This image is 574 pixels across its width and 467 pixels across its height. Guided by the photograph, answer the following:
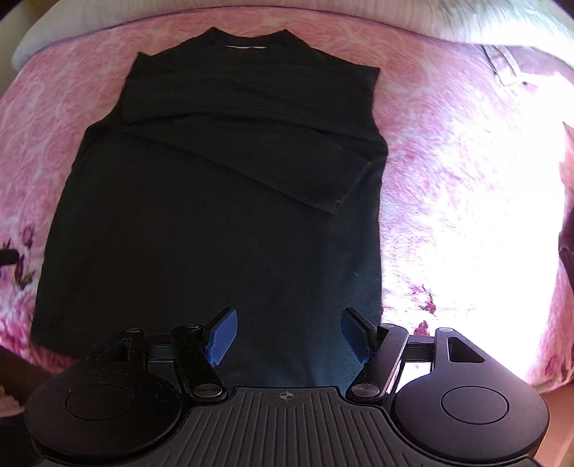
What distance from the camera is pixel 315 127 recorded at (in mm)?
360

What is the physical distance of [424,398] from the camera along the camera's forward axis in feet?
0.167

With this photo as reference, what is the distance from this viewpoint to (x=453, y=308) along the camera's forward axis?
12.54 inches

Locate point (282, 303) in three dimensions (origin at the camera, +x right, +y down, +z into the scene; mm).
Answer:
(-1, 60, 310)

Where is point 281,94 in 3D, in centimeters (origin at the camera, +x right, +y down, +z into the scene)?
(-0.3, -24.4, 36.7)

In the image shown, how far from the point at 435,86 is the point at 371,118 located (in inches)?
9.35

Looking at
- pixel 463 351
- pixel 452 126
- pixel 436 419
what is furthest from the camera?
pixel 452 126

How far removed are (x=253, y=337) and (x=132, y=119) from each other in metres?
0.369

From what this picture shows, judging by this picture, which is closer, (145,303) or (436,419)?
(436,419)

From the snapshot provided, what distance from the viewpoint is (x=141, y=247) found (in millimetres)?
308

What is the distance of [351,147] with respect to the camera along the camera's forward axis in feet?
1.185

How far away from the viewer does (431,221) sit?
347mm

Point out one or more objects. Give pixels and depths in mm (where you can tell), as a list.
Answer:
- pillow [466, 21]
- sleeve cuff [344, 194]: 341 mm

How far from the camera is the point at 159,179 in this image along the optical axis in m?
0.325

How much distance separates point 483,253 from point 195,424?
1.464ft

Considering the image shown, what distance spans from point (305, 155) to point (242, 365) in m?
0.279

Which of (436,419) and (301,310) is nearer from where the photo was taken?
(436,419)

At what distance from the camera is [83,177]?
318 millimetres
